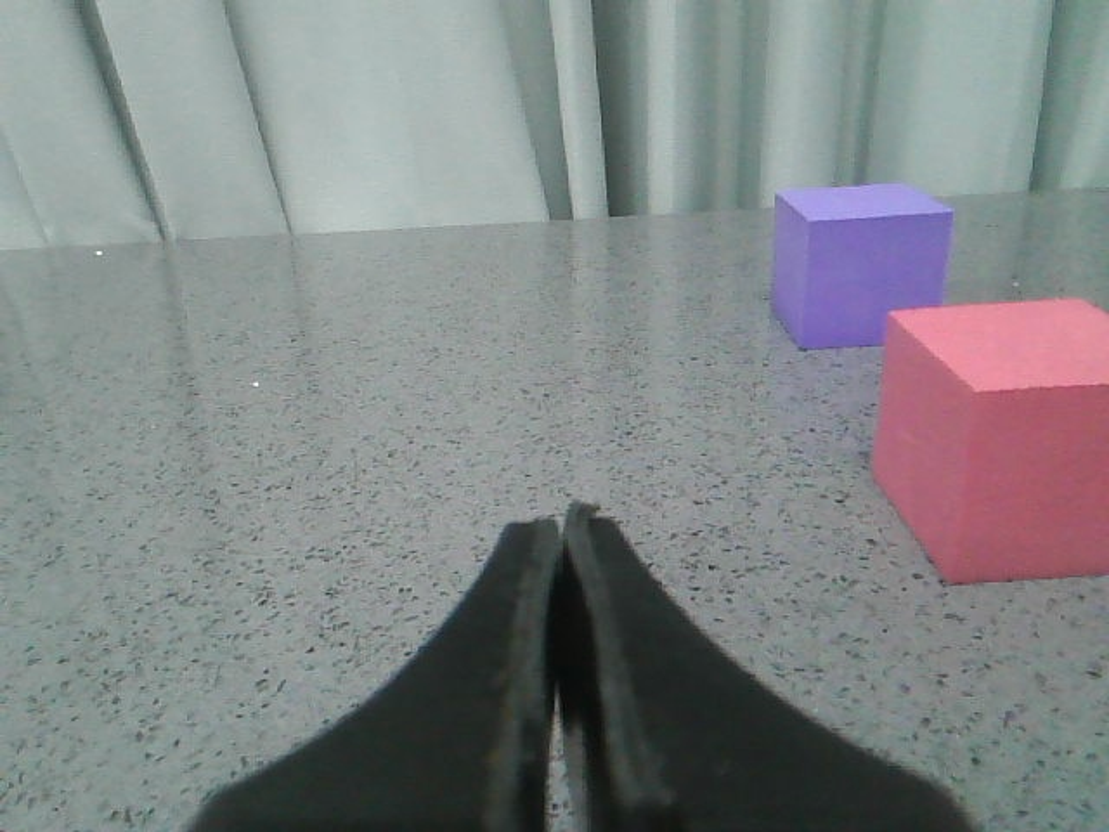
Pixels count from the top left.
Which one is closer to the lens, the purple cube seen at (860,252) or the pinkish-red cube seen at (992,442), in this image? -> pinkish-red cube
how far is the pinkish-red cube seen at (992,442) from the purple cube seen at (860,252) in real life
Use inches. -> 6.5
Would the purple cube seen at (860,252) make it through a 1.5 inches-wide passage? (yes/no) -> no
